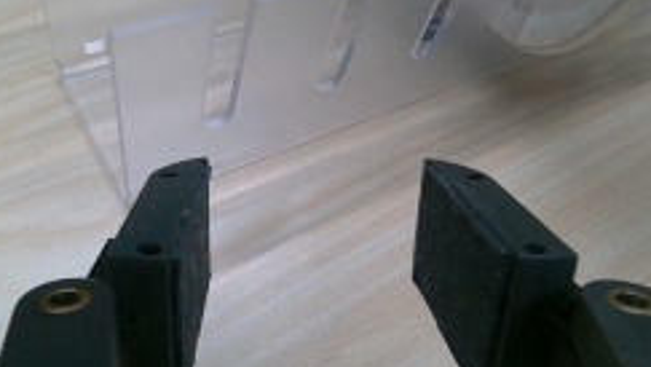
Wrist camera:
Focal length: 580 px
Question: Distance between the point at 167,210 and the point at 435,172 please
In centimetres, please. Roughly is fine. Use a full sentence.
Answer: In the real scene, the point at 167,210 and the point at 435,172 are separated by 5 centimetres, point to point.

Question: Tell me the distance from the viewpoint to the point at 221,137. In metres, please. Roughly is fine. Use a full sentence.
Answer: The distance from the camera to the point at 221,137 is 0.17 metres.

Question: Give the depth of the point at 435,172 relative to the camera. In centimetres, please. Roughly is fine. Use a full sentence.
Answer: In camera coordinates, the point at 435,172 has a depth of 11 centimetres.

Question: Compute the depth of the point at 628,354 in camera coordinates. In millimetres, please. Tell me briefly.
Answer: The depth of the point at 628,354 is 66 millimetres.

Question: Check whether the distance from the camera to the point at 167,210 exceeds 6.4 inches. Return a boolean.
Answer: False

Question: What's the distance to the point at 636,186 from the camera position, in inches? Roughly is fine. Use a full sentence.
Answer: The camera is separated from the point at 636,186 by 9 inches.

